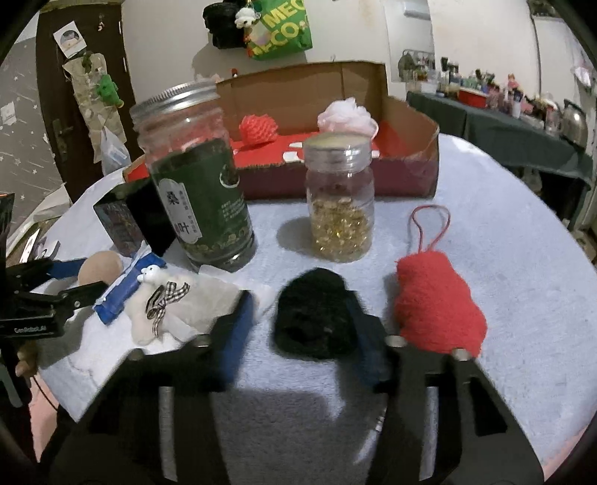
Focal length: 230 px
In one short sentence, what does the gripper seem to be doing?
It seems to be picking up a fuzzy black item from the table.

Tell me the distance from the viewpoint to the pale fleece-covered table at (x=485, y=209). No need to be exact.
I'd estimate 166 millimeters.

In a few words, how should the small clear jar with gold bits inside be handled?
Grip its sides gently, keep upright

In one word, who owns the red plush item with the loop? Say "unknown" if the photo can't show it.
Unknown

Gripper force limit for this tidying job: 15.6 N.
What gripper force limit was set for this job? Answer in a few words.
15.6 N

